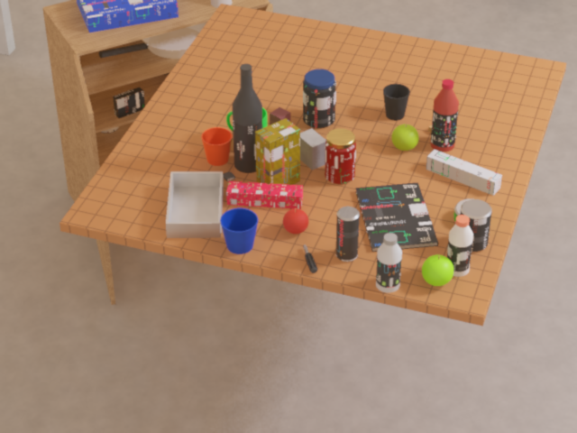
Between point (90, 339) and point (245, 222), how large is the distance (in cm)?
116.3

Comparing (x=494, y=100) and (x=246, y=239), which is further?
(x=494, y=100)

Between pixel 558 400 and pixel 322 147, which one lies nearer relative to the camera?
pixel 322 147

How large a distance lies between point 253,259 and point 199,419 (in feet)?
3.000

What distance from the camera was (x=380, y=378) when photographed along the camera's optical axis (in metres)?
4.060

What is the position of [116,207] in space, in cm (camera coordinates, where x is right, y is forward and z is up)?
(-43.0, 334.0, 2.1)

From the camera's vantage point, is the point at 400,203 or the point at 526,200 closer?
the point at 400,203

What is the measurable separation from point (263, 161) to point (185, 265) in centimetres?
120.2

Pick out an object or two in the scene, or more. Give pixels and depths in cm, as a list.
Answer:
- bottle (246, 122): 334.5 cm
- jar (340, 156): 334.6 cm

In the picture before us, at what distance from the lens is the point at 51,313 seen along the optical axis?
4.287 m

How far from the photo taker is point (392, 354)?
4140 millimetres

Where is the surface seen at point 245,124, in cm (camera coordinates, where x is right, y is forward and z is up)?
(-10.8, 335.1, 23.0)

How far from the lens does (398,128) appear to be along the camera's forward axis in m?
3.492

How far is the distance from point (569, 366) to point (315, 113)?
47.41 inches

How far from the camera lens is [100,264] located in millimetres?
4469

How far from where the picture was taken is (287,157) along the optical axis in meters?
3.339

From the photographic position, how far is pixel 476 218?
123.39 inches

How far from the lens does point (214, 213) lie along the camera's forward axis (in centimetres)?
331.7
